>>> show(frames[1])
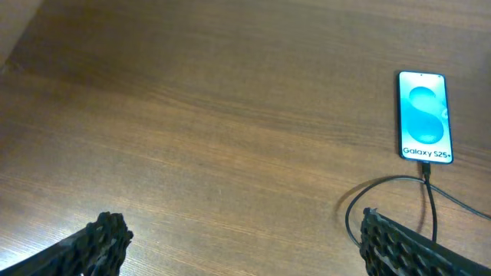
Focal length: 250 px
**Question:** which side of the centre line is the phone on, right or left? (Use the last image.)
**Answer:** right

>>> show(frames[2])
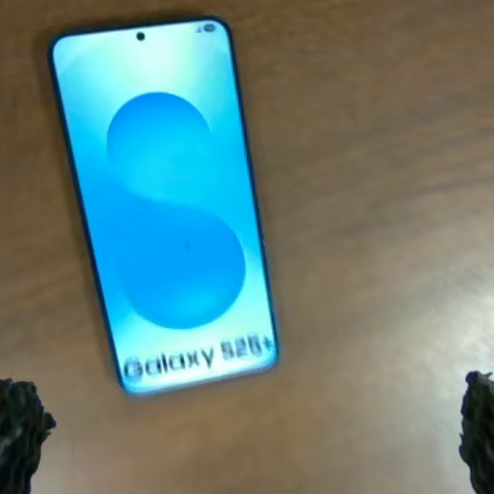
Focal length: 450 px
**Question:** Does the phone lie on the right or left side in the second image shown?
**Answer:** left

